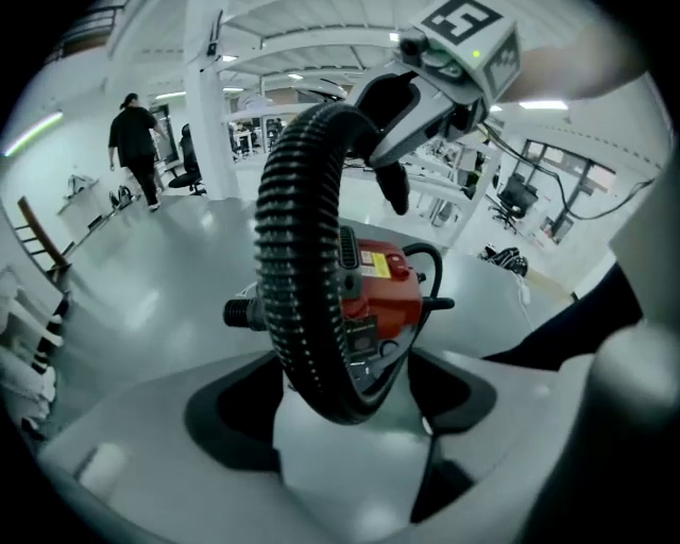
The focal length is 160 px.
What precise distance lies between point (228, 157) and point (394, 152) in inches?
66.85

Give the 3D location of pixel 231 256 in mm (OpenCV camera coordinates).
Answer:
(-658, -86, 808)

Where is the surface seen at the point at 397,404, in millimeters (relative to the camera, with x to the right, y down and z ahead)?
(189, 481, 466)

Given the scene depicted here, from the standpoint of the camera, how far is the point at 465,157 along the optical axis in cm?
104.0

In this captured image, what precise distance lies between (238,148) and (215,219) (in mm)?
4542

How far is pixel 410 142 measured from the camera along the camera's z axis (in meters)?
0.11

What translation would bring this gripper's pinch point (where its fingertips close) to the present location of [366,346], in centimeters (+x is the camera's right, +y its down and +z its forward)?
(2.5, 6.9, 13.4)

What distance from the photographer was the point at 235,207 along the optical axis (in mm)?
1169

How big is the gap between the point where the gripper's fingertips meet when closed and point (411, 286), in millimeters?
196

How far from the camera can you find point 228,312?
9.14 inches

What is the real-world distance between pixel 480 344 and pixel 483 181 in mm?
958

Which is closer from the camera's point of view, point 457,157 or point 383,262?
point 383,262

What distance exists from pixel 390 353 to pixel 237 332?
24.10 inches

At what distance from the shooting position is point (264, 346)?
545mm

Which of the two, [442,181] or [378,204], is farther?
[378,204]

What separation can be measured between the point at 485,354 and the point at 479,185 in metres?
0.98

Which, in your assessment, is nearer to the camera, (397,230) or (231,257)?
(231,257)

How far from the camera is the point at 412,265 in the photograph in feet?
3.07

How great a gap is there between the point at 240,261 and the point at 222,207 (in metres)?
0.82

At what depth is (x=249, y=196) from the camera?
1439 millimetres

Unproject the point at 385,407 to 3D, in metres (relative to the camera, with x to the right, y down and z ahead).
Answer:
(0.140, 0.482, 0.458)

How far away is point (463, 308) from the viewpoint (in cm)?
75.0

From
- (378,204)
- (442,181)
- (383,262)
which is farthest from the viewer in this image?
(378,204)

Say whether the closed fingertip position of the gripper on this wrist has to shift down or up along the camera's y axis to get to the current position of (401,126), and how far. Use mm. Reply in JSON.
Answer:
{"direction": "up", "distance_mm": 179}

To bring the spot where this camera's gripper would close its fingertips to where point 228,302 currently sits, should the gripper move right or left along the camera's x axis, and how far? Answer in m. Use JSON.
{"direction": "left", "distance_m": 0.214}

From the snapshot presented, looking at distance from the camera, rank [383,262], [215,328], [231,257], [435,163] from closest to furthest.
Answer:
[383,262], [215,328], [231,257], [435,163]

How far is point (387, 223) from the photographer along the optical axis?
1.43 m
